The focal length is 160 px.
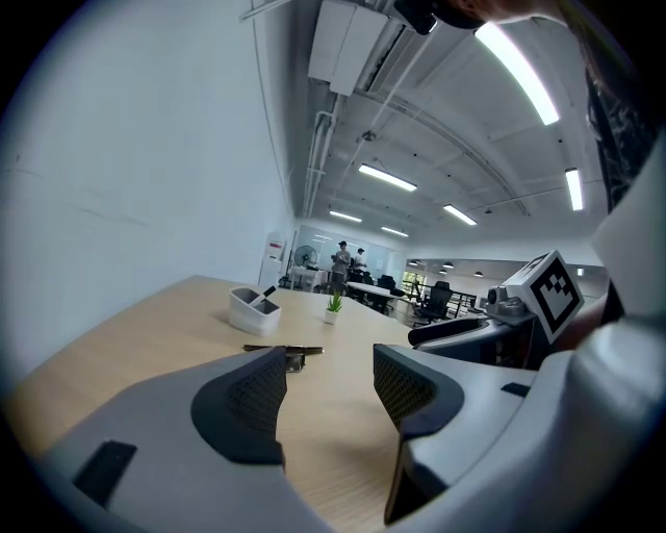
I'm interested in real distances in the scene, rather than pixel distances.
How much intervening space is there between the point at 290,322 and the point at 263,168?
1760 millimetres

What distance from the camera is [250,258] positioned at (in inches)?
72.53

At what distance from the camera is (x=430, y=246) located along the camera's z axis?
5.132m

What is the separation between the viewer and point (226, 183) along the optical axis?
87.9cm

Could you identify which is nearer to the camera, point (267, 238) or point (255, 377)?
point (255, 377)

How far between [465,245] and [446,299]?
275.2 centimetres

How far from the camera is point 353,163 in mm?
3754

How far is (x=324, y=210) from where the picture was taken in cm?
518.0

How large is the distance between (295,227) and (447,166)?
4609 mm

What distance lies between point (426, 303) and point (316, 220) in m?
4.110

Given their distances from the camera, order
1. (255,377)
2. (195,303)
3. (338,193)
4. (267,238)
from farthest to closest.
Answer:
(338,193) > (267,238) > (195,303) > (255,377)

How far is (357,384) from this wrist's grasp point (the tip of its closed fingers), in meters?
0.228

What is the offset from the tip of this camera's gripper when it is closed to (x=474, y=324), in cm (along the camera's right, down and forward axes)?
(17.2, 1.8, 4.3)

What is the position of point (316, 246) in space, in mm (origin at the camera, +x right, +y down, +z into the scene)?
(-494, -705, 5005)

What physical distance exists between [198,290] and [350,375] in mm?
628

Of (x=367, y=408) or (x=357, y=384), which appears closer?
(x=367, y=408)

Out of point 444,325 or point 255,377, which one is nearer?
point 255,377

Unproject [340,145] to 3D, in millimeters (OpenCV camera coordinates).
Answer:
(204, -2910, 3158)

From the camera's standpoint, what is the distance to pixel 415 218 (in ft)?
17.666

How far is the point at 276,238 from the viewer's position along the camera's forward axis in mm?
2654

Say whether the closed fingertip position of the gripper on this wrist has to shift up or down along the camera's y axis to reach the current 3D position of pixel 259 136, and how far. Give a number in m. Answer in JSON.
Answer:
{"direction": "up", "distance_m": 1.258}

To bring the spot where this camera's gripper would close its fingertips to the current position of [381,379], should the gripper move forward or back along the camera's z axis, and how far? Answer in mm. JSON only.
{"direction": "back", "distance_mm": 28}

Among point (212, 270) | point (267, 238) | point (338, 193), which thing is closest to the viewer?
point (212, 270)

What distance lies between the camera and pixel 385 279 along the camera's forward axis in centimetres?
452.3

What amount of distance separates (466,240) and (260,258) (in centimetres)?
606.9

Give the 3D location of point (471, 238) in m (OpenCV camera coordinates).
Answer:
(4.694, -0.982, 4.213)

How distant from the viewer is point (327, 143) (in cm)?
210.6
